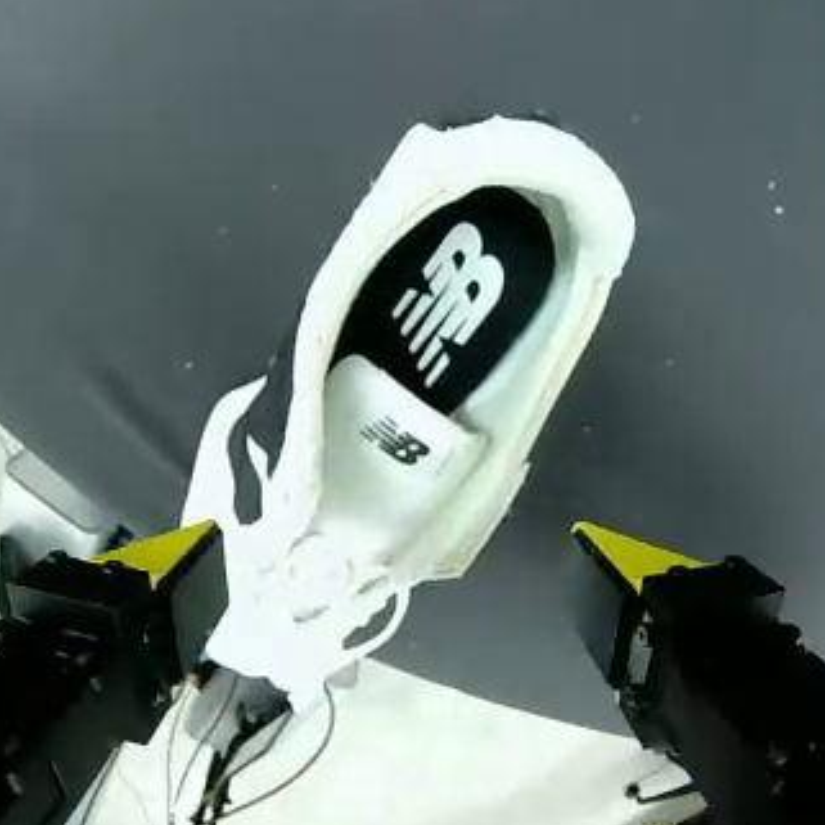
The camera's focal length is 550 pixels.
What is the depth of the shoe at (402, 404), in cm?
17.4
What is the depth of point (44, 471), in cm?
82.4
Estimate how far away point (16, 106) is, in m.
0.216
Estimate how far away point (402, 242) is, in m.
0.185
